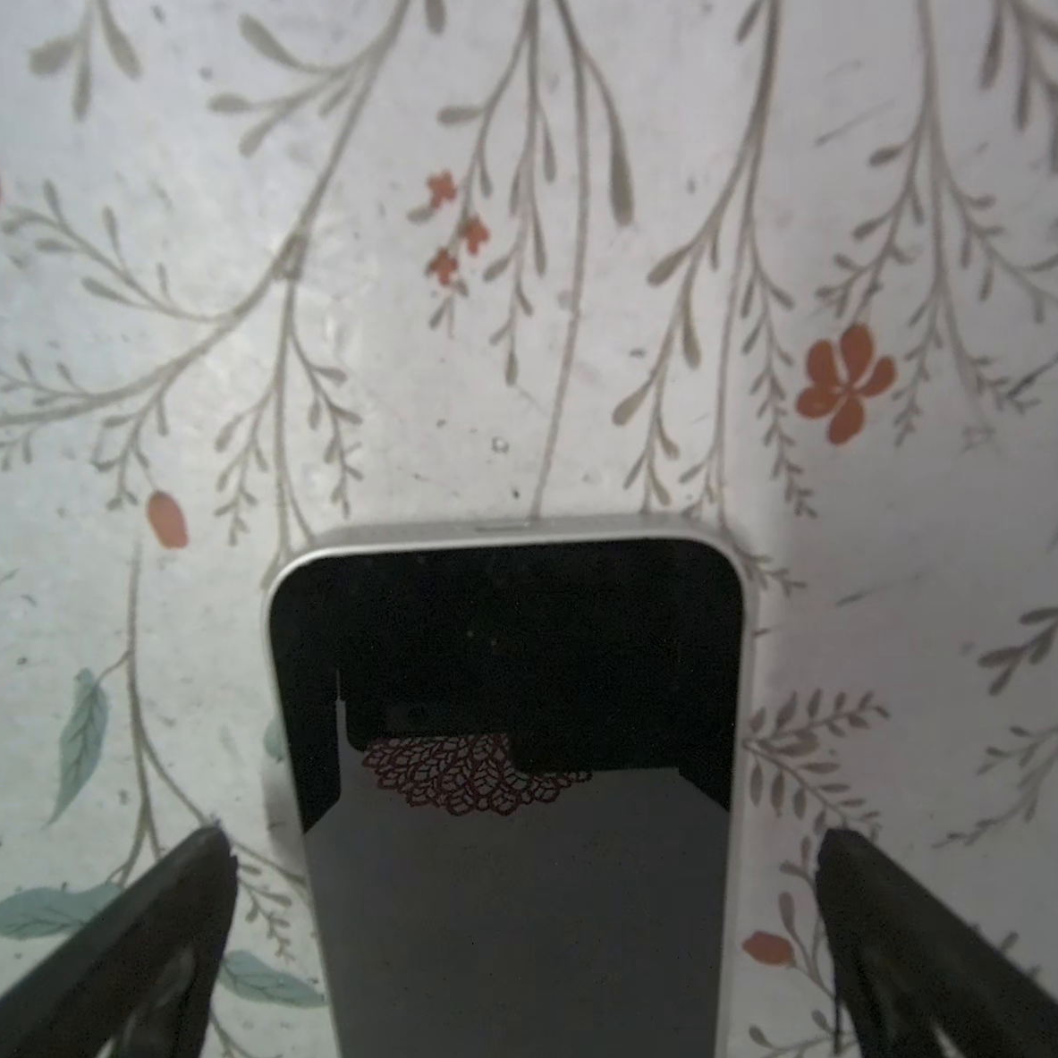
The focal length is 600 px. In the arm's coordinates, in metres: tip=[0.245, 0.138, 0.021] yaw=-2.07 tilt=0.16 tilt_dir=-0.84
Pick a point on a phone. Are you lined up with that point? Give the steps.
Phone: pixel (512, 742)
Where the gripper would land: (529, 811)
Offset right in the image ≈ -0.003 m
Offset up in the image ≈ 0.013 m
Image right, in the arm's axes = (cos(yaw), sin(yaw)) = (cos(-2.07), sin(-2.07)) = (-0.479, -0.878)
Image up, in the arm's axes = (-sin(yaw), cos(yaw)) = (0.878, -0.479)
Move = offset right × image right + offset up × image up = -0.003 × (-0.479, -0.878) + 0.013 × (0.878, -0.479) = (0.013, -0.004) m
Target = tip + move = (0.245, 0.138) + (0.013, -0.004) = (0.258, 0.134) m
Distance to move = √(0.013² + (-0.004)²) = 0.014 m
Lined up (within 0.02 m)? 0.014 < 0.02, so yes
